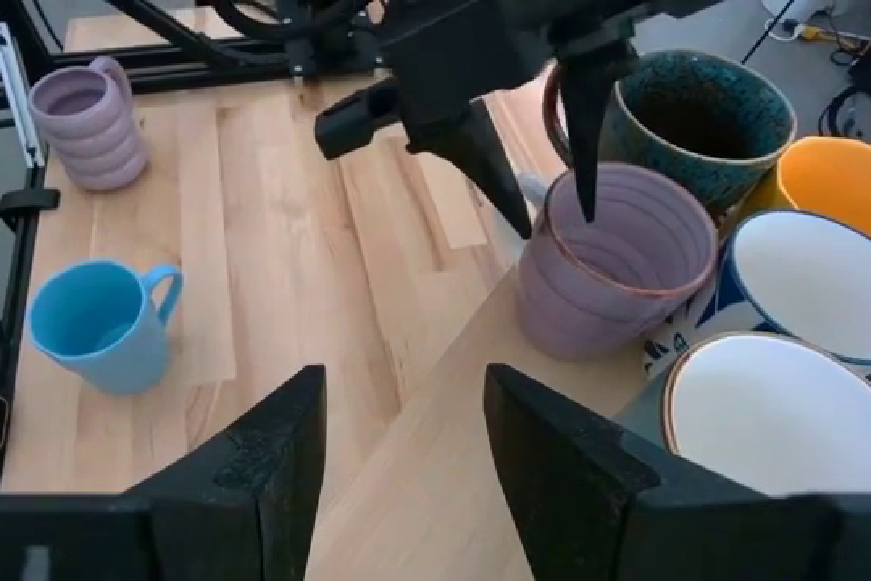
Query: From the hand camera, give the dark teal mug at [700, 118]'s vertical offset from the gripper centerline. Use inches.
Result: 1.7 inches up.
Query: On which side, left or right, of the fingers is the blue mug at [99, 321]?
Result: Left.
Query: How much approach distance remains between the fingertips and the blue mug at [99, 321] (inches)?
Result: 12.8 inches.
Query: lateral offset of the dark teal mug at [700, 118] from the gripper fingers (inches)?
Result: 8.3 inches right.
